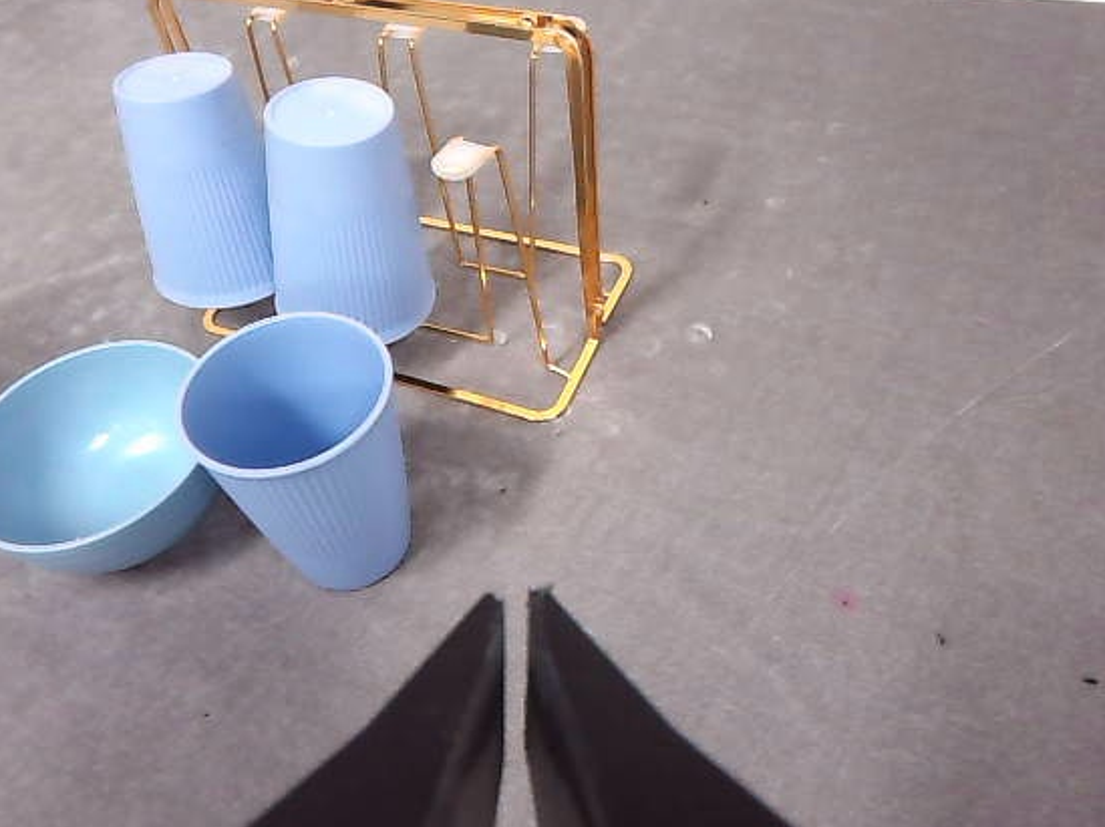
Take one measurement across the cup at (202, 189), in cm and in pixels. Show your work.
Physical size: about 12.5 cm
Endpoints: (174, 52), (227, 306)
Size in pixels = sqrt((227 - 174)^2 + (306 - 52)^2) = 259 px
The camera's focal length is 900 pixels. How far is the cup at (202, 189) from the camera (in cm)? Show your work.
Depth = focal length * physical size / size in pixels = 900 * 12.5 / 259 = 43.4 cm
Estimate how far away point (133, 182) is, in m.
0.449
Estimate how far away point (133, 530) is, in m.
0.373
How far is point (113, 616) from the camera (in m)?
0.409
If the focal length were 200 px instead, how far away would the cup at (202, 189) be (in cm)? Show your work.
Depth = focal length * physical size / size in pixels = 200 * 12.5 / 259 = 9.7 cm
